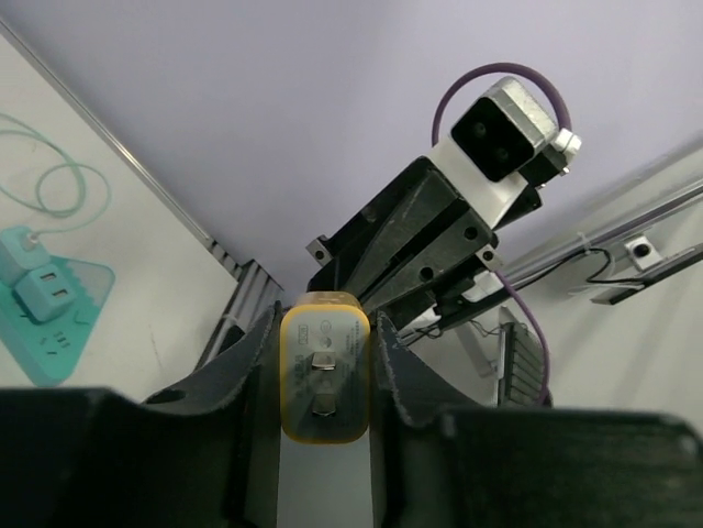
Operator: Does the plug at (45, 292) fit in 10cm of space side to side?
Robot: Yes
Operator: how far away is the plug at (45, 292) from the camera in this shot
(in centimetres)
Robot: 37.7cm
